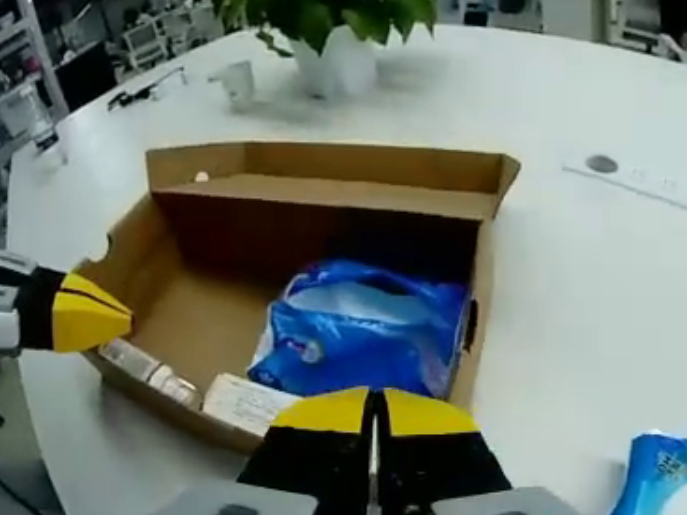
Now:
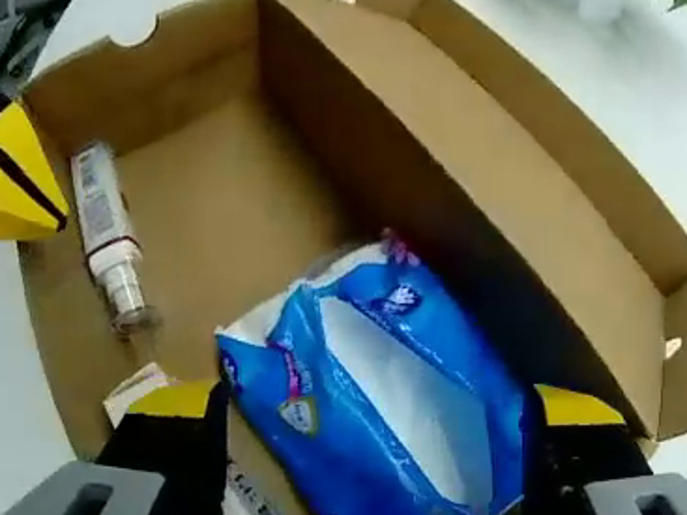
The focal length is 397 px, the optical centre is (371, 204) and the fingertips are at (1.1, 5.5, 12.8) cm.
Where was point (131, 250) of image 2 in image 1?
[168, 369]
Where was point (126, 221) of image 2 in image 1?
[155, 359]
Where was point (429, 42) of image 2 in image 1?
[268, 175]
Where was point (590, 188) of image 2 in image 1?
[408, 179]
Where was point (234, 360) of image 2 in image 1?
[265, 369]
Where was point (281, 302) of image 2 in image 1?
[270, 326]
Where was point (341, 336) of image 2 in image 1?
[306, 304]
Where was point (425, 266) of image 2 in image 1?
[328, 260]
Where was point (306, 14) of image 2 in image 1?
[194, 189]
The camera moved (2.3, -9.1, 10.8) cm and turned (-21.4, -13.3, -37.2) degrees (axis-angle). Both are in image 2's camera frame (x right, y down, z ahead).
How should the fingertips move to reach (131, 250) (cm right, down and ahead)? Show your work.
Match in image 1: (168, 369)
Lens distortion: large, but it has little effect on this depth
With the camera's turn undone = (168, 369) rotated by (21.4, 13.3, 37.2) degrees = (266, 105)
Shift in y = 105 − 250 = -145 px
Pixels from centre = 105 − 204 = -99 px
Depth = (focal length × move down − pixels from centre × move ahead) ÷ shift = (397 × (-9.1) − (-99) × 10.8) ÷ (-145) = (-3612.7 − (-1069.2)) ÷ (-145) = -2543.5 ÷ (-145) = 17.5 cm
Right of the camera ≈ -12.2 cm
Down from the camera ≈ 2.3 cm
From the fingertips = (right, down, depth) − fingertips = (-12.2, 2.3, 17.5) − (1.1, 5.5, 12.8) = (-13.3, -3.2, 4.7) cm
Between the fingers? no
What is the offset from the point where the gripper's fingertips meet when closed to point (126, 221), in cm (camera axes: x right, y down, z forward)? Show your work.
Match in image 1: (155, 359)
Lens distortion: too large to triangulate
Depth by eye ≈ 18.0 cm
Right of the camera ≈ -12.9 cm
Down from the camera ≈ 0.9 cm
From the fingertips = (right, down, depth) − fingertips = (-12.9, 0.9, 18.0) − (1.1, 5.5, 12.8) = (-14.0, -4.6, 5.2) cm
Between the fingers? no
